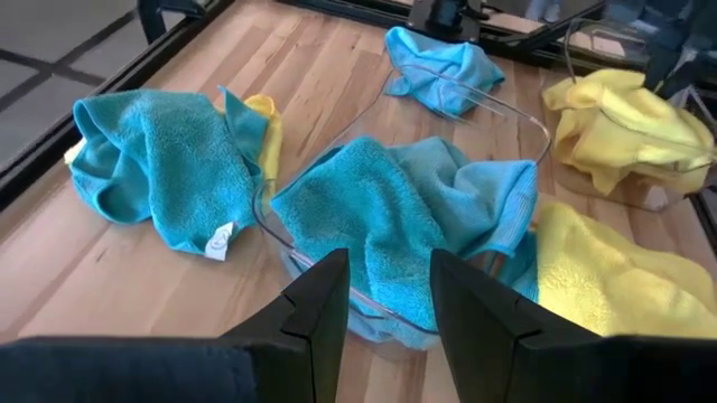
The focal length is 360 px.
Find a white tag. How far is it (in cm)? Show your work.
Position in the image: (215, 250)
Edge pixels: (213, 259), (222, 225)
Span in the image = sqrt((222 - 213)^2 + (259 - 225)^2) = 35 px
Actual span ≈ 3.0 cm
Depth = focal length * actual span / span in the image = 360 * 3.0 / 35 = 30.9 cm
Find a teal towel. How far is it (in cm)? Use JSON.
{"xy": [165, 168], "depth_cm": 33.5}
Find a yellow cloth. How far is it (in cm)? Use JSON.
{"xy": [625, 289], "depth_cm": 28.2}
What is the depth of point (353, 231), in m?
0.27
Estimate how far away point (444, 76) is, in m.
0.51
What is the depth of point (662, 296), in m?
0.28
